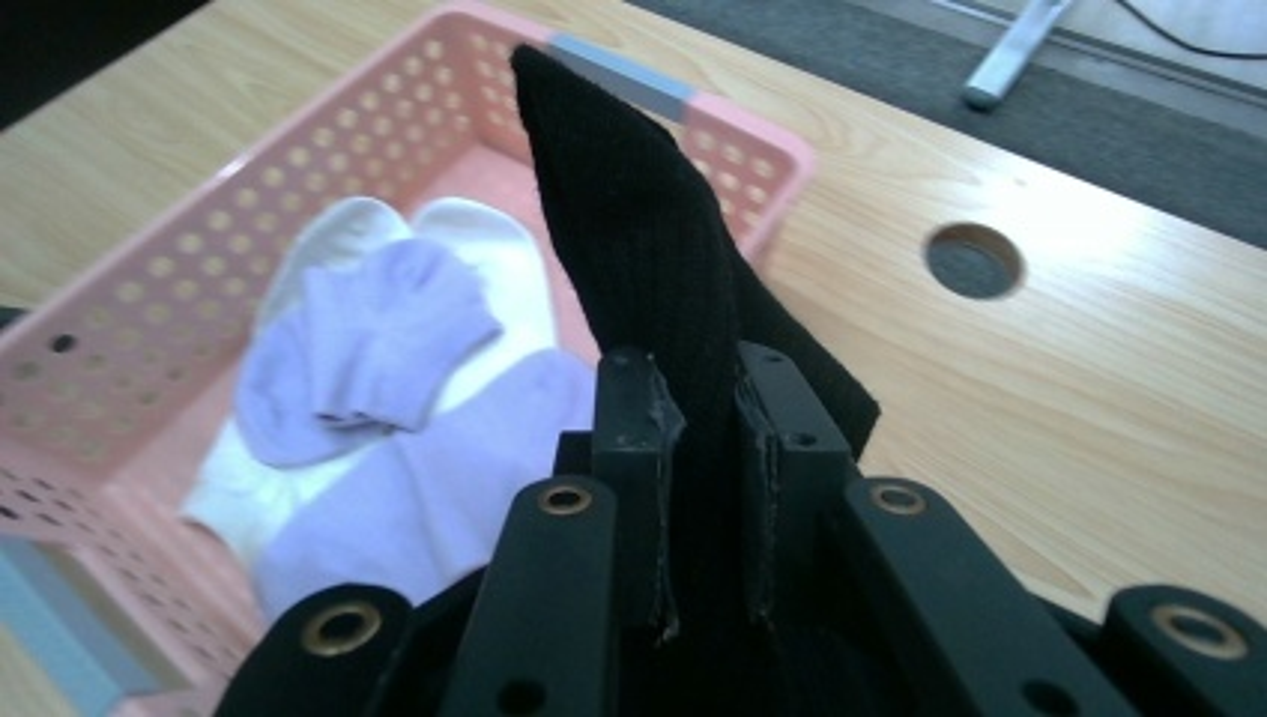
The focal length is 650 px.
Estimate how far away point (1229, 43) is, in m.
1.272
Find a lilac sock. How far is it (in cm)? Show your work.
Position in the image: (351, 365)
Endpoints: (237, 391), (487, 308)
Apparent size = √((487 − 237)² + (391 − 308)²) = 263 px
True size ≈ 12.1 cm
Distance from the camera = focal length × true size ÷ apparent size = 650 × 12.1 ÷ 263 = 29.9 cm
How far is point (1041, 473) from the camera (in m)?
0.278
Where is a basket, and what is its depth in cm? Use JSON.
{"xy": [121, 357], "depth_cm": 27.2}
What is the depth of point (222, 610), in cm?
26.5
